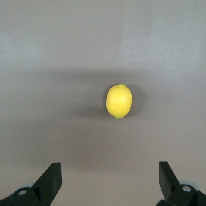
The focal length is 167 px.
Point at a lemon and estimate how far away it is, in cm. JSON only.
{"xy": [119, 101], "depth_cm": 37.6}
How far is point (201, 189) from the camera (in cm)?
47.6
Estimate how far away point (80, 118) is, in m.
0.453
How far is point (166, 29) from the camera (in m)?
0.384
